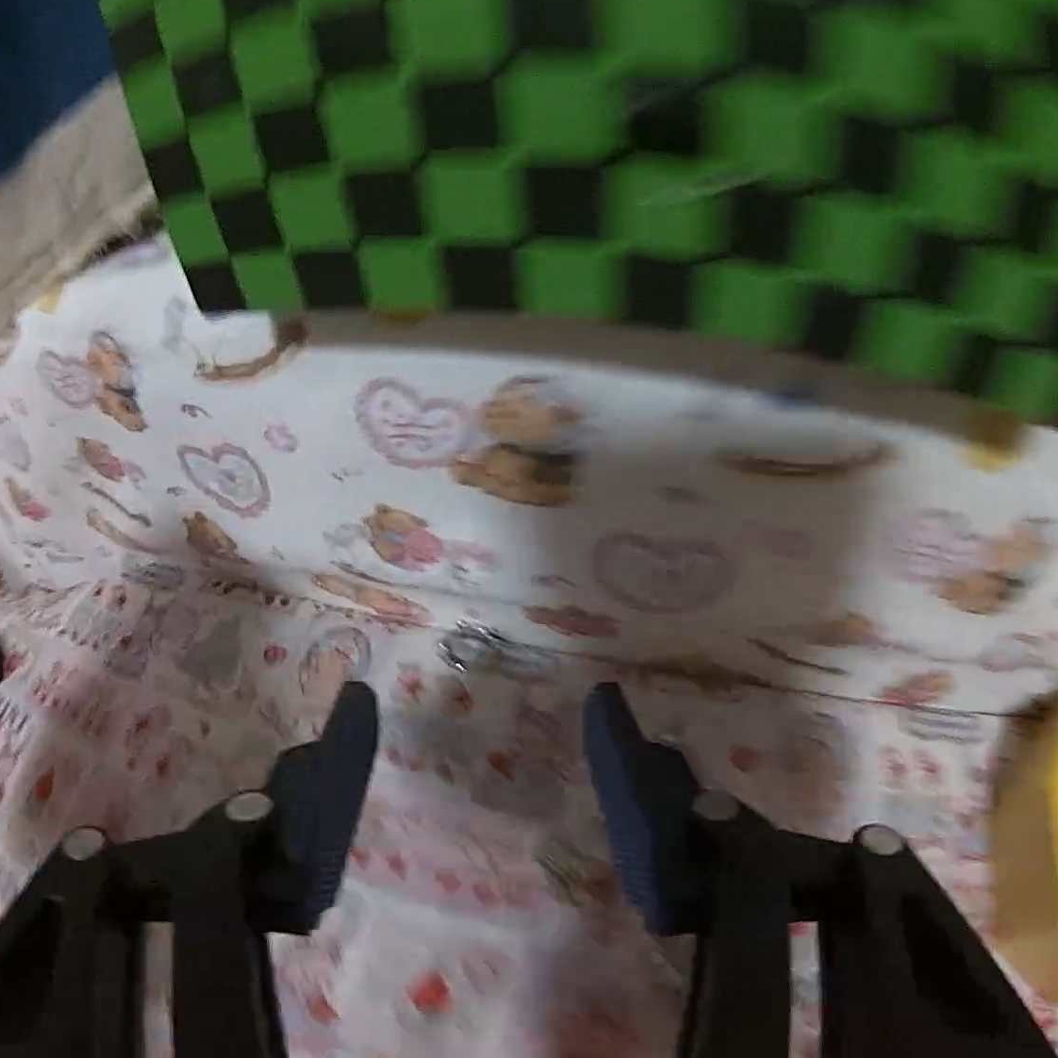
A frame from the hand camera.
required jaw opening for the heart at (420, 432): 3 centimetres
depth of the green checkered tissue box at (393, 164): 7 centimetres
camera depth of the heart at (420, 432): 13 centimetres
